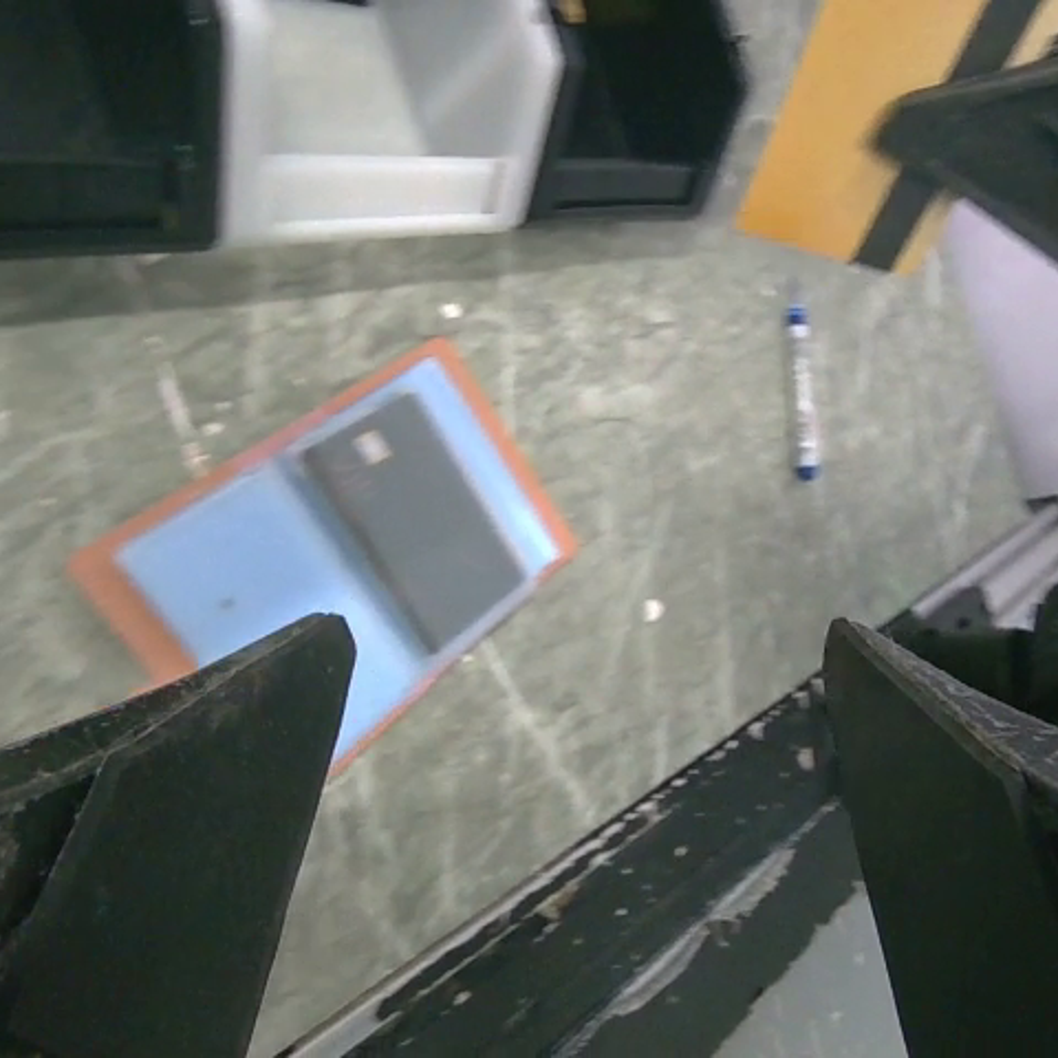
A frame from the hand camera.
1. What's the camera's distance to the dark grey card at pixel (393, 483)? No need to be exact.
31cm
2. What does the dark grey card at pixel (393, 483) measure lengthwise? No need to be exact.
9cm
